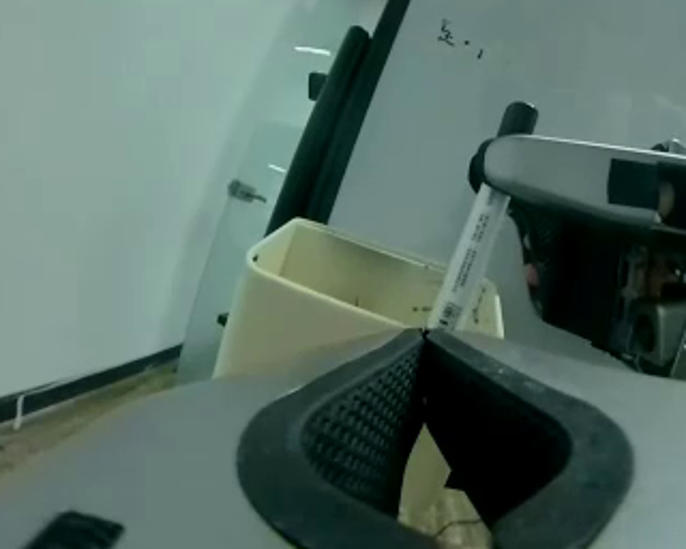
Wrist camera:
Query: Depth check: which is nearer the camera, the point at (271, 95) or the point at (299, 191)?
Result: the point at (299, 191)
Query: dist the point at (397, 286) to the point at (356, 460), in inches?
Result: 4.3 inches
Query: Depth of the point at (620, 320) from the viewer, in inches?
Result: 5.4 inches
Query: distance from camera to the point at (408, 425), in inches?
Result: 4.3 inches
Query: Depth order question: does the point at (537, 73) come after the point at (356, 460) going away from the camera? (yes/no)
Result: yes
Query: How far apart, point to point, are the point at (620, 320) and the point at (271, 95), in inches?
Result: 76.5 inches
